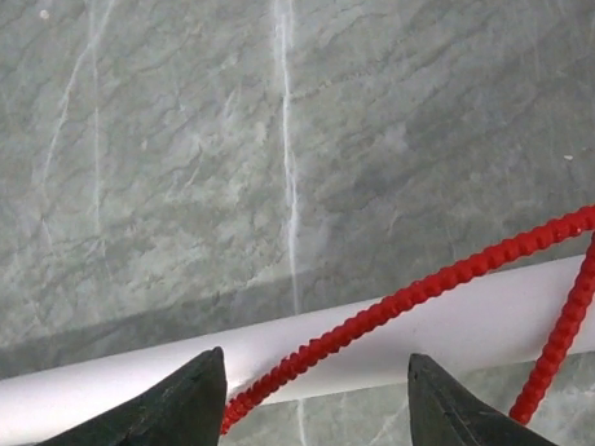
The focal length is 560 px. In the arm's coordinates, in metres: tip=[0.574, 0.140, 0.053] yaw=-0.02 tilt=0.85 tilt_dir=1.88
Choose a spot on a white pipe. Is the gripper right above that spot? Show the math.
White pipe: at (518, 308)
Going straight down, the gripper lands at: (314, 363)
Gap right in the image: about 0.051 m
Gap up in the image: about 0.015 m
Image right, in the arm's axes = (cos(yaw), sin(yaw)) = (cos(-0.02), sin(-0.02)) = (1.000, -0.020)
Image up, in the arm's axes = (-sin(yaw), cos(yaw)) = (0.020, 1.000)
Move = gap right * image right + gap up * image up = 0.051 * (1.000, -0.020) + 0.015 * (0.020, 1.000) = (0.051, 0.014) m
Goal = tip + move = (0.574, 0.140) + (0.051, 0.014) = (0.625, 0.154) m
Distance to move = sqrt(0.051^2 + 0.014^2) = 0.053 m
Lined up (within 0.02 m)? 0.053 >= 0.02, so no
